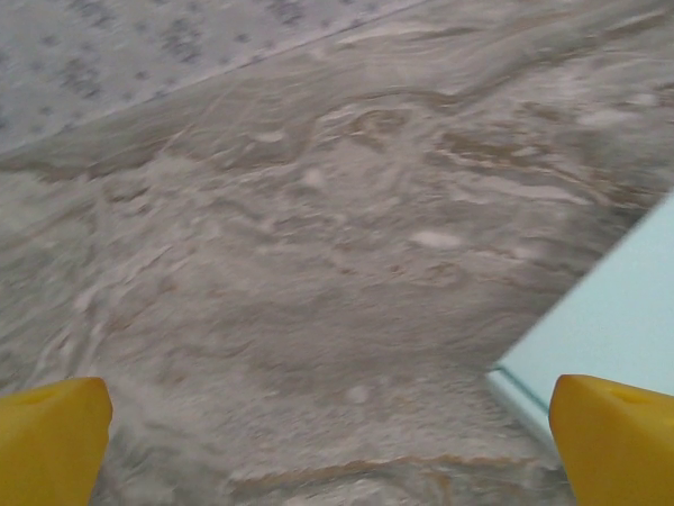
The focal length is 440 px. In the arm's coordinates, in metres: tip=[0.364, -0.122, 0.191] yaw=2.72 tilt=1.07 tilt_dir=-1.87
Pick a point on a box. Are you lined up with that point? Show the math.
Box: at (613, 326)
Where the gripper would land if it went straight down: (400, 487)
Gap right in the picture ≈ 0.112 m
Gap up in the picture ≈ 0.060 m
Picture right, in the arm's axes = (cos(yaw), sin(yaw)) = (cos(2.72), sin(2.72)) = (-0.912, 0.409)
Picture up, in the arm's axes = (-sin(yaw), cos(yaw)) = (-0.409, -0.912)
Move = gap right · picture right + gap up · picture up = 0.112 · (-0.912, 0.409) + 0.060 · (-0.409, -0.912) = (-0.127, -0.009) m
Goal = tip + move = (0.364, -0.122) + (-0.127, -0.009) = (0.237, -0.131) m
Distance to move = √((-0.127)² + (-0.009)²) = 0.127 m
Lined up (within 0.02 m)? 0.127 ≥ 0.02, so no
